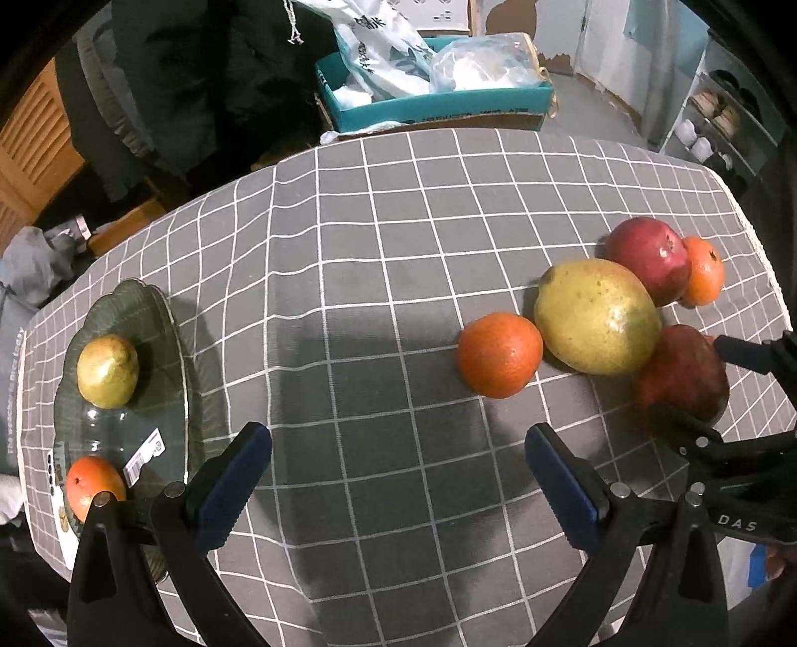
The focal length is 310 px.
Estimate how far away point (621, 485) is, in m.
0.061
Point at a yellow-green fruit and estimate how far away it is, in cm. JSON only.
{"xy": [596, 317], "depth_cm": 13.3}
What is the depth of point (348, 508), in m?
0.139
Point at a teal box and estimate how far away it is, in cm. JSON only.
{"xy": [416, 104], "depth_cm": 32.2}
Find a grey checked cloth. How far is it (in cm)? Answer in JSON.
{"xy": [322, 284], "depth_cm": 18.5}
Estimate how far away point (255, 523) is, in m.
0.142
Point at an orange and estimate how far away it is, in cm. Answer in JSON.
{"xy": [499, 353], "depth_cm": 14.0}
